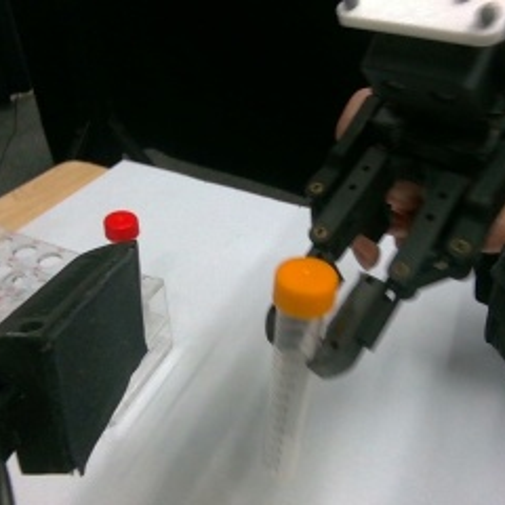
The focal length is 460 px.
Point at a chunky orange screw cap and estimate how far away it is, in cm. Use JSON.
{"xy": [306, 287], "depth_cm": 14.3}
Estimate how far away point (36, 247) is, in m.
0.348
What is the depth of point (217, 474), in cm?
28.8
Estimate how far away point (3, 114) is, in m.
2.228
